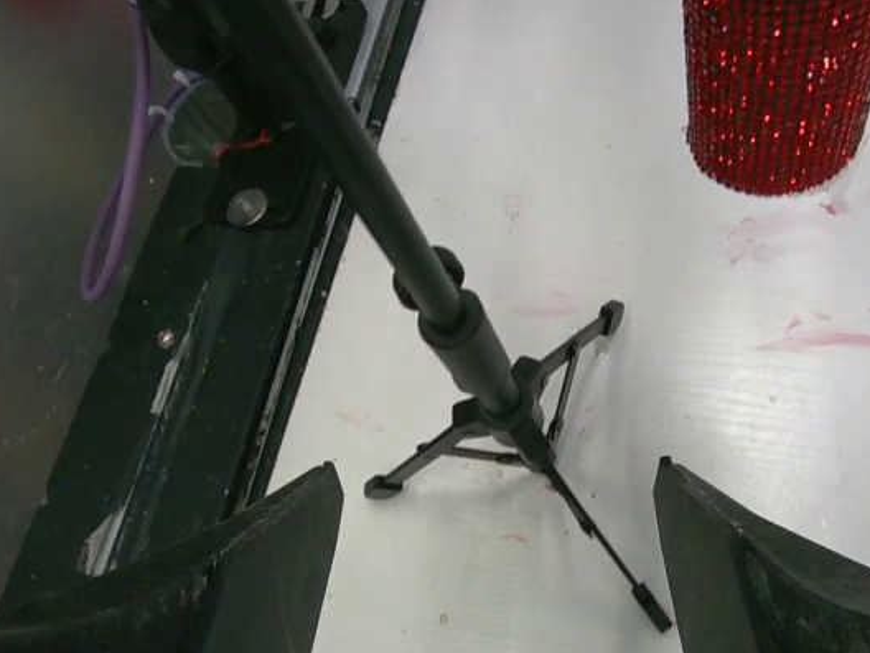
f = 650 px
- Give the horizontal offset in the image from the fingertips to the small tripod stand seen at x=264, y=28. In centimeters, please. A rough figure will do. Reply in plain English.
- Something like 3 centimetres to the left.
- How far must the fingertips go to be at the red microphone seen at x=785, y=70 in centimeters? A rough figure will do. Reply in plain English.
- Looks like 10 centimetres.
- How far forward until the jaws are level with the small tripod stand seen at x=264, y=28 in centimeters? A rough figure will do. Reply in plain English.
- About 2 centimetres, forward only.
